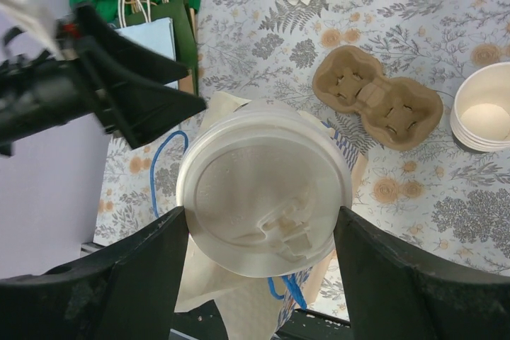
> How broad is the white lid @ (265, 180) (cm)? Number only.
7.9
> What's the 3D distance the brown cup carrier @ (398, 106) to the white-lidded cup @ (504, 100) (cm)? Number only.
15.9
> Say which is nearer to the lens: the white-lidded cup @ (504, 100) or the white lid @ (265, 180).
white lid
